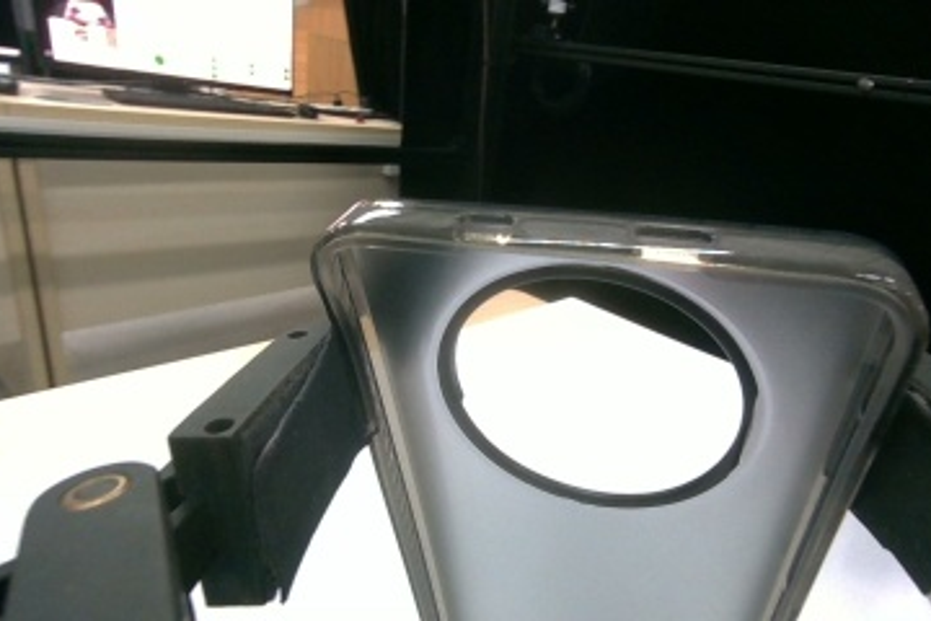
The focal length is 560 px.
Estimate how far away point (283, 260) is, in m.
1.66
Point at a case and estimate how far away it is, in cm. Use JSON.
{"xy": [531, 544], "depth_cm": 9.6}
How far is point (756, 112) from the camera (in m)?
1.22
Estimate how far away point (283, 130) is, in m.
1.53
